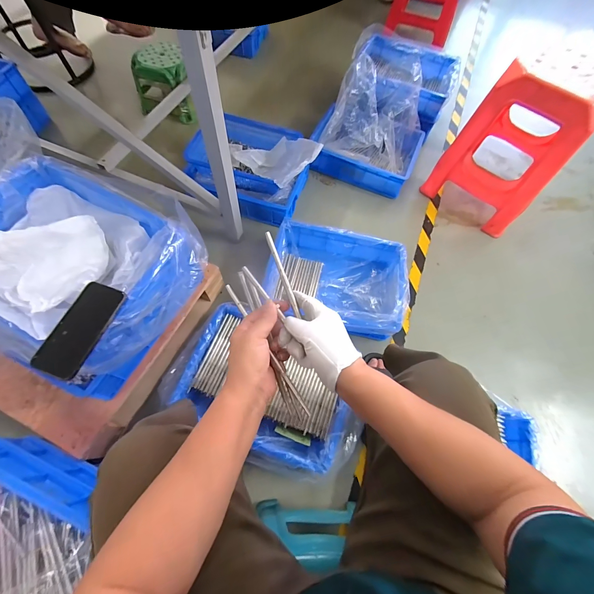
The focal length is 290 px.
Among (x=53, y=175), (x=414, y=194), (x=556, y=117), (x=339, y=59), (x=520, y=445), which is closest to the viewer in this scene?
(x=53, y=175)

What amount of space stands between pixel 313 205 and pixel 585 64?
0.925 meters

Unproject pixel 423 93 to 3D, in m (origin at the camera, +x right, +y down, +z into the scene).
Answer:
(0.536, -0.862, 1.242)

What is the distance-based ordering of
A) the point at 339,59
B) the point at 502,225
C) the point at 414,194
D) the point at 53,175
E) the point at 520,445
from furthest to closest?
the point at 339,59
the point at 414,194
the point at 502,225
the point at 520,445
the point at 53,175

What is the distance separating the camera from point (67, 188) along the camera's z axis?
0.671 m

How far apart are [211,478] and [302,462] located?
0.415m

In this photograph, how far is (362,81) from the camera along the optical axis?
113.8 cm

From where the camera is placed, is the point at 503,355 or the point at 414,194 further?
the point at 414,194

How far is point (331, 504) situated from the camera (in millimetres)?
705

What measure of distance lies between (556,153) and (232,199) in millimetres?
1010

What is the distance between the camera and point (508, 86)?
2.897 ft

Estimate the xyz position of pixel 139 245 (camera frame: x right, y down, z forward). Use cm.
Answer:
(-32.1, -10.6, 59.9)

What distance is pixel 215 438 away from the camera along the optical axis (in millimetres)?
310

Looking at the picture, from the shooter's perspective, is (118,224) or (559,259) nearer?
(118,224)

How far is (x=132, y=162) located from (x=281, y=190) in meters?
0.548

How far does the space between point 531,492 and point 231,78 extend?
2018 mm

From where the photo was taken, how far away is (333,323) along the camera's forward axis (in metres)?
0.363

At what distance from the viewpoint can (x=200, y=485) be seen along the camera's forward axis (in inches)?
11.47

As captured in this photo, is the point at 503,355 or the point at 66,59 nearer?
the point at 503,355

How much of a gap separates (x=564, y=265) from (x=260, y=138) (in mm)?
1293

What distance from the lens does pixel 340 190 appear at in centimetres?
119.5

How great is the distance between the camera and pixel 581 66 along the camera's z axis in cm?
88.5

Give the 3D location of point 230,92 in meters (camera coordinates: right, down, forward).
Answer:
(-0.377, -1.165, 1.675)
